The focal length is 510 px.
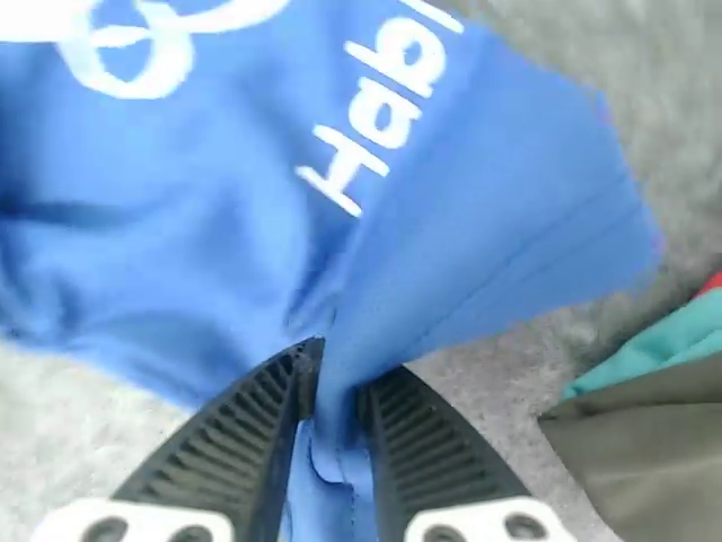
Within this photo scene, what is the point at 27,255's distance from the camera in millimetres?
156

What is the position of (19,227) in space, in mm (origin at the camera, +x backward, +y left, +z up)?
(-153, 106, 13)

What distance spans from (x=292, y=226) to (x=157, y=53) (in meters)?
0.058

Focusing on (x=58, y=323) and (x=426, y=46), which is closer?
(x=426, y=46)

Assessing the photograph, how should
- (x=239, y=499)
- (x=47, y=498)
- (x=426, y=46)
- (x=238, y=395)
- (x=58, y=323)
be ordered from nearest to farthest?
(x=239, y=499) → (x=238, y=395) → (x=426, y=46) → (x=58, y=323) → (x=47, y=498)

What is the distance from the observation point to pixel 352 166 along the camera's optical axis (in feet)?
0.483

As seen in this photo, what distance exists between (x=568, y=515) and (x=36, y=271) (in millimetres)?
219

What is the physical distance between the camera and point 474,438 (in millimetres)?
95

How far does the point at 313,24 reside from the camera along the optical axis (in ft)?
0.436

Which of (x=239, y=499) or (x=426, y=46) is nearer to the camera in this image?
(x=239, y=499)

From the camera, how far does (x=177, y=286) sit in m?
0.162

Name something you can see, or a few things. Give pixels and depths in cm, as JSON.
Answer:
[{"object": "blue shirt", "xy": [339, 169], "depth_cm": 14.8}]

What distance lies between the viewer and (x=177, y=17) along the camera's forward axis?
13.4cm

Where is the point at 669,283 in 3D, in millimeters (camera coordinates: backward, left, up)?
(-171, -100, -4)

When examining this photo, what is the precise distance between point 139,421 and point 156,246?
8.1cm

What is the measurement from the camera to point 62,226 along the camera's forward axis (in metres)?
0.154

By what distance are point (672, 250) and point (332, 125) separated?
0.116m

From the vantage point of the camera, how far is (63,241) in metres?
0.154
